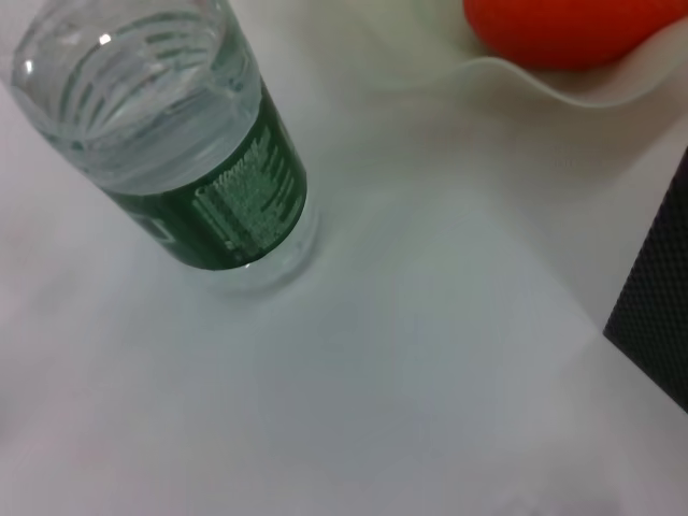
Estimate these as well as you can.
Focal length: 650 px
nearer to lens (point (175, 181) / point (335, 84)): Point (175, 181)
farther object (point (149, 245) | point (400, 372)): Point (149, 245)
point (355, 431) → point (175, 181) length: 10 cm
